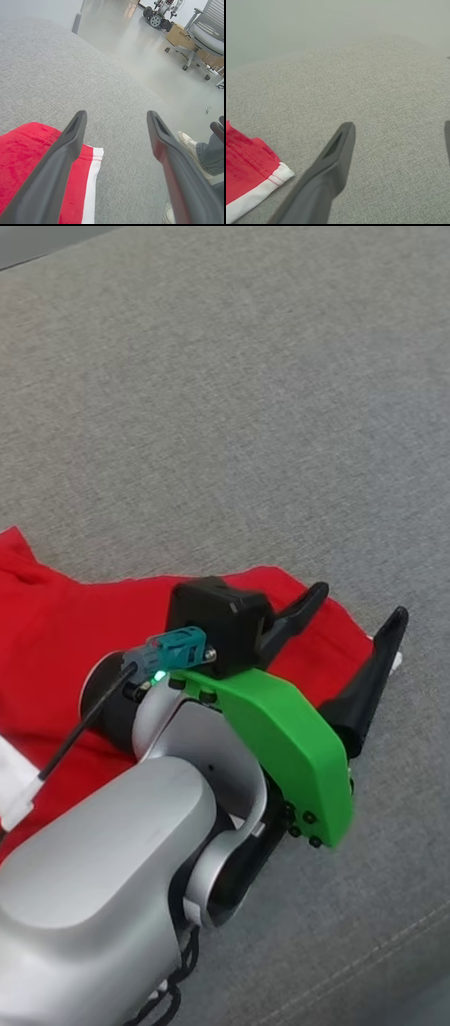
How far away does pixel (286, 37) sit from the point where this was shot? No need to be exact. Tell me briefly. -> Depth: 78 cm.
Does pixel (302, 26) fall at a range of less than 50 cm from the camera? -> no
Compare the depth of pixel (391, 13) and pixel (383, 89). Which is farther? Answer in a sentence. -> Pixel (391, 13) is the farther one.
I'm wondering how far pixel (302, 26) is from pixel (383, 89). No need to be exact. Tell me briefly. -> 54 cm
